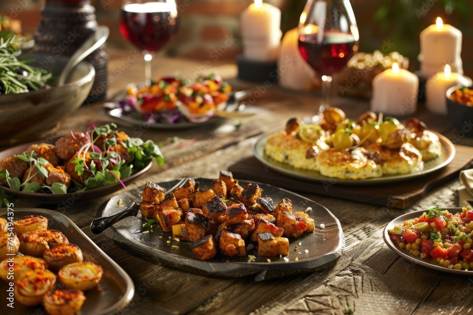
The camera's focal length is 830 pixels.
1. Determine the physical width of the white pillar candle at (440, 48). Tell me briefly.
Something like 0.08 m.
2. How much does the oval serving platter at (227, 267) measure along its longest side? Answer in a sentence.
It's about 0.29 m long.
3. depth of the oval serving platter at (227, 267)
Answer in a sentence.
It's about 0.97 m away.
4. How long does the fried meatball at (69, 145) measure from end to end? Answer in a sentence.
I'd say 0.05 m.
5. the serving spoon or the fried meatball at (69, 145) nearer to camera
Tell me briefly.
Going with the fried meatball.
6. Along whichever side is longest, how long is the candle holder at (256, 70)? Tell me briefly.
Around 0.09 m long.
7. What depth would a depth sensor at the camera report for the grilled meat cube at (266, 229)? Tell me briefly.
Close to 1.01 m.
